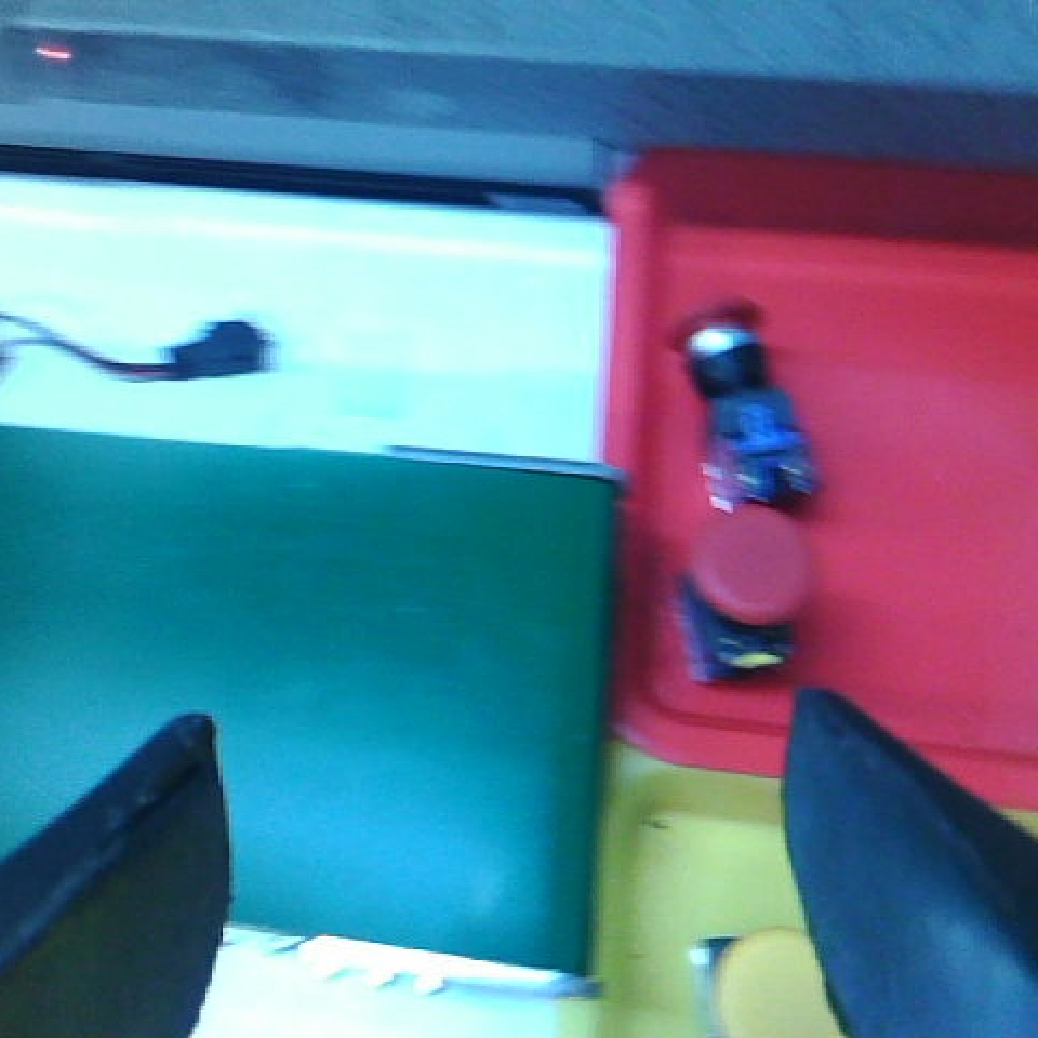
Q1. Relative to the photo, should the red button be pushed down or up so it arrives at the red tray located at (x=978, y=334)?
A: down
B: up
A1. B: up

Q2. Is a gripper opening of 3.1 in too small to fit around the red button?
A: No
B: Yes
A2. A: No

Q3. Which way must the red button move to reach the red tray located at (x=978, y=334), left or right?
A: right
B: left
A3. A: right

